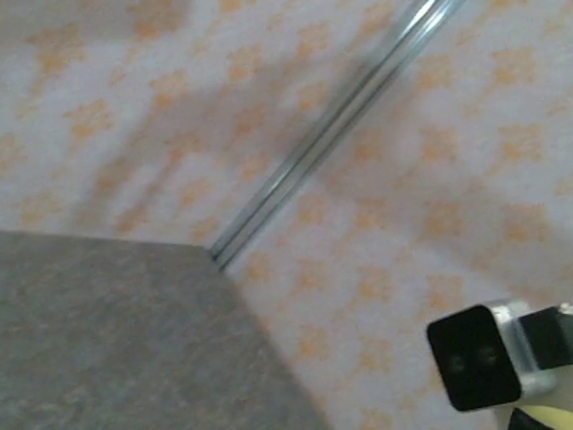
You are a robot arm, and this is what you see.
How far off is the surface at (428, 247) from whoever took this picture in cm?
74.8 centimetres.
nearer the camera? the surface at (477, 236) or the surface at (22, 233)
The surface at (22, 233).
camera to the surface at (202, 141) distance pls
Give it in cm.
70.8 centimetres.
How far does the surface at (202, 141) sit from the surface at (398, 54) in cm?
28.2 centimetres.
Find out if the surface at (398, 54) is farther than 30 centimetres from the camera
Yes.
